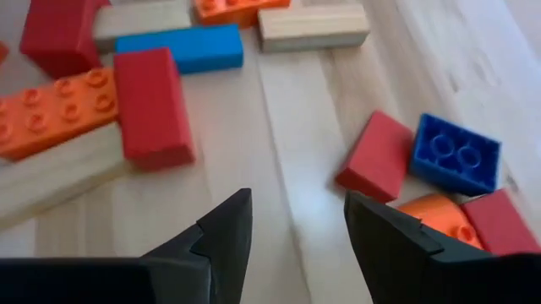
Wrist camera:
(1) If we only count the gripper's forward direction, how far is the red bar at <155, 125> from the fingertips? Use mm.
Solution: around 35mm
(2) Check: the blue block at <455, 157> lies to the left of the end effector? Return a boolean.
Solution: false
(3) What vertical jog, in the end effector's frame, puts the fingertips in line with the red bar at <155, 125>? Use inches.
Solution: up by 0.8in
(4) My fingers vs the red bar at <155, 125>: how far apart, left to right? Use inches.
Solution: left by 2.7in
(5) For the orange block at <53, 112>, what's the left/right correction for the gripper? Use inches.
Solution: left by 5.0in
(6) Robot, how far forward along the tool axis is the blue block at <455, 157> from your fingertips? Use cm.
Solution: around 4.7cm
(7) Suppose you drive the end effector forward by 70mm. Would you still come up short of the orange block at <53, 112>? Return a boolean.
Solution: false
